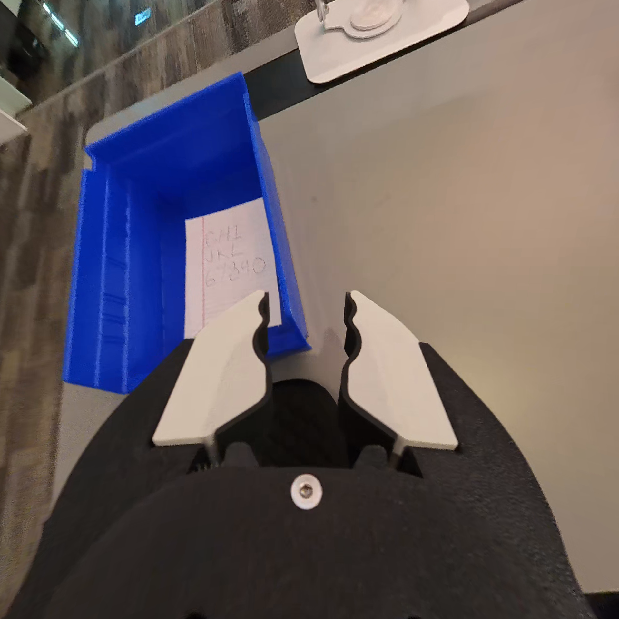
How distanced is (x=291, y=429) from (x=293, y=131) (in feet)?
1.283

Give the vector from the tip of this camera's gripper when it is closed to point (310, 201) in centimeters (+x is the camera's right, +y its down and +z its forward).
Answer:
(0.2, -13.1, 18.9)

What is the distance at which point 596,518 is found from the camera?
0.192 m

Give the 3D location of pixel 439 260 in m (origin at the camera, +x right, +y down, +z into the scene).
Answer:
(0.136, -0.051, 0.272)

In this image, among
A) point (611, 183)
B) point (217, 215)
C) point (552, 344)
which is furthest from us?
point (217, 215)

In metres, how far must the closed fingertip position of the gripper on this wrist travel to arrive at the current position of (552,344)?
0.232

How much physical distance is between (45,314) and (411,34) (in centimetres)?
206.6

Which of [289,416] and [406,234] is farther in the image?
[406,234]

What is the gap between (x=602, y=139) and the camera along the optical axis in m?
0.260

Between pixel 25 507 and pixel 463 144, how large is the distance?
204.2 cm

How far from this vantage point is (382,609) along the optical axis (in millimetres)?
37

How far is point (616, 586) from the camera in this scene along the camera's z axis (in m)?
0.180

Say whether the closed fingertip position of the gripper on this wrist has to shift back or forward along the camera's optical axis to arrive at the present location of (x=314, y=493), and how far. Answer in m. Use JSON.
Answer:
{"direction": "back", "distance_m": 0.093}

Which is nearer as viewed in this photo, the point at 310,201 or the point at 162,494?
the point at 162,494

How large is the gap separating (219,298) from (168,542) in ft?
0.979

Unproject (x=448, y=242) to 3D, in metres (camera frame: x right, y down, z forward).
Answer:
(0.147, -0.071, 0.274)

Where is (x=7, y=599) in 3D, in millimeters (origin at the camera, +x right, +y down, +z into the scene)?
(-1276, 1225, 1097)

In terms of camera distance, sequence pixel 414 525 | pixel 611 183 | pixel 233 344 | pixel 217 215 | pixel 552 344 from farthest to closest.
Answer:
pixel 217 215 → pixel 611 183 → pixel 552 344 → pixel 233 344 → pixel 414 525

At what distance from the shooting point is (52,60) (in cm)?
244.8

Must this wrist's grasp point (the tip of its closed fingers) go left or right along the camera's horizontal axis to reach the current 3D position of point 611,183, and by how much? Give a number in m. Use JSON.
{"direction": "right", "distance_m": 0.289}

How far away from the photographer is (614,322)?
0.220 metres

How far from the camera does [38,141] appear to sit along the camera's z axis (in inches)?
82.57

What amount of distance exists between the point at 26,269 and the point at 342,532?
246.6cm

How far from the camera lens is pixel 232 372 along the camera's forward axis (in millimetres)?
79

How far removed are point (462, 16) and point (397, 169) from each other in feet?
0.776

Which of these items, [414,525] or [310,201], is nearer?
[414,525]

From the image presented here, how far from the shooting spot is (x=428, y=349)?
0.091 meters
